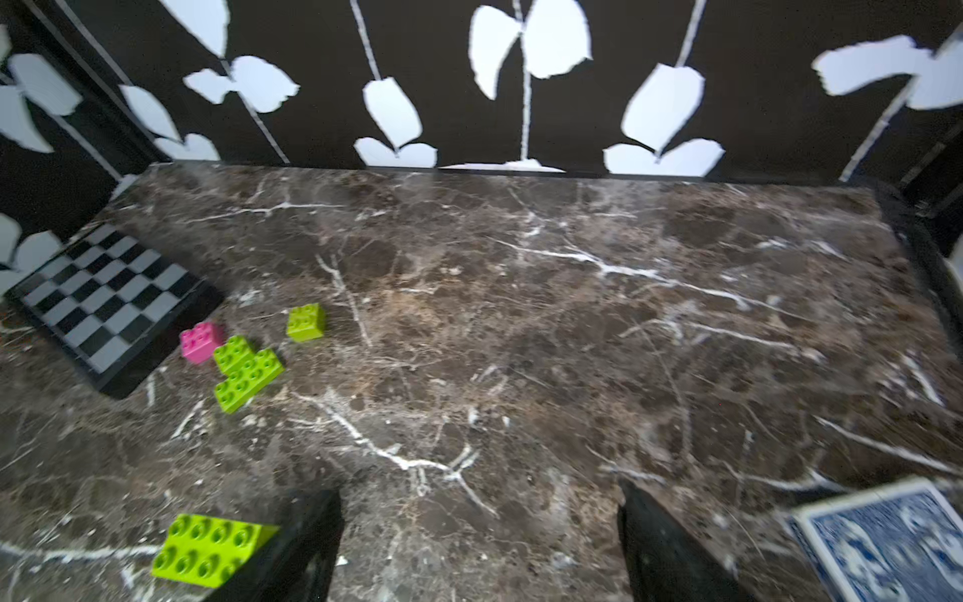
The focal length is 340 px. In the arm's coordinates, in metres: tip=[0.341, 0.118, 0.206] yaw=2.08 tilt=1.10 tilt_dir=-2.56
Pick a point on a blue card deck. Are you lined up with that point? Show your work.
Blue card deck: pixel (864, 563)
Spot straight below the gripper: (514, 547)
Offset right in the picture ≈ 0.219 m
Offset up in the picture ≈ -0.009 m
Picture right, in the arm's axes = (cos(yaw), sin(yaw)) = (cos(2.08), sin(2.08)) = (-0.487, 0.873)
Picture up, in the arm's axes = (-sin(yaw), cos(yaw)) = (-0.873, -0.487)
Move = offset right × picture right + offset up × picture up = 0.219 × (-0.487, 0.873) + (-0.009) × (-0.873, -0.487) = (-0.099, 0.196) m
Goal = tip + move = (0.341, 0.118) + (-0.099, 0.196) = (0.242, 0.314) m
Distance to move = √((-0.099)² + 0.196²) = 0.220 m
Lined up (within 0.02 m)? 0.220 ≥ 0.02, so no
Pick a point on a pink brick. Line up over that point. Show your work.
Pink brick: pixel (202, 339)
Spot straight below the gripper: (514, 547)
Offset right in the picture ≈ -0.329 m
Offset up in the picture ≈ 0.176 m
Picture right, in the arm's axes = (cos(yaw), sin(yaw)) = (cos(2.08), sin(2.08)) = (-0.487, 0.873)
Picture up, in the arm's axes = (-sin(yaw), cos(yaw)) = (-0.873, -0.487)
Move = offset right × picture right + offset up × picture up = -0.329 × (-0.487, 0.873) + 0.176 × (-0.873, -0.487) = (0.007, -0.373) m
Goal = tip + move = (0.341, 0.118) + (0.007, -0.373) = (0.348, -0.255) m
Distance to move = √(0.007² + (-0.373)²) = 0.373 m
Already lined up (within 0.02 m)? 0.373 ≥ 0.02, so no
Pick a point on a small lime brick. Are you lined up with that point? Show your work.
Small lime brick: pixel (306, 320)
Spot straight below the gripper: (514, 547)
Offset right in the picture ≈ -0.213 m
Offset up in the picture ≈ 0.190 m
Picture right, in the arm's axes = (cos(yaw), sin(yaw)) = (cos(2.08), sin(2.08)) = (-0.487, 0.873)
Picture up, in the arm's axes = (-sin(yaw), cos(yaw)) = (-0.873, -0.487)
Move = offset right × picture right + offset up × picture up = -0.213 × (-0.487, 0.873) + 0.190 × (-0.873, -0.487) = (-0.062, -0.278) m
Goal = tip + move = (0.341, 0.118) + (-0.062, -0.278) = (0.279, -0.160) m
Distance to move = √((-0.062)² + (-0.278)²) = 0.285 m
Lined up (within 0.02 m)? 0.285 ≥ 0.02, so no
